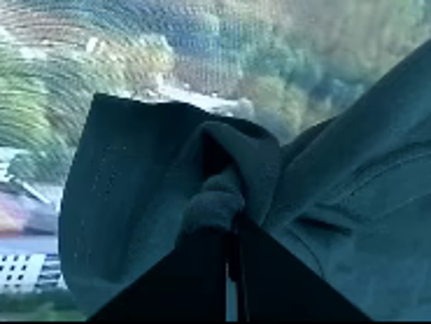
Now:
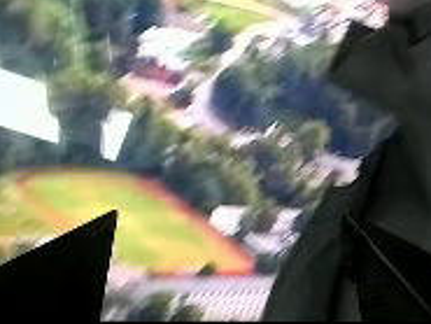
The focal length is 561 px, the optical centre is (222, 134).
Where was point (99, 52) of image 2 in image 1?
out of view
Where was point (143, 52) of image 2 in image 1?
out of view
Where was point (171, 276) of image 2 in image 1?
out of view
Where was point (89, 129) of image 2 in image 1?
out of view
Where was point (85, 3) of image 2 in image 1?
out of view
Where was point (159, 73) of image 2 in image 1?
out of view
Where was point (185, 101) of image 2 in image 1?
out of view
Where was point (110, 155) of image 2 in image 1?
out of view
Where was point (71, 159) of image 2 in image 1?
out of view
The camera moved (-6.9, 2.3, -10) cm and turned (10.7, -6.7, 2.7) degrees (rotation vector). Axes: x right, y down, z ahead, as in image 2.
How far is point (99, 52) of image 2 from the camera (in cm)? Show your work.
Same point in image 1: out of view, so can't triangulate
Estimated depth ≈ 31.9 cm
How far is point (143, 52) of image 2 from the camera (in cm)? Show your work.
Same point in image 1: out of view, so can't triangulate
Estimated depth ≈ 32.4 cm
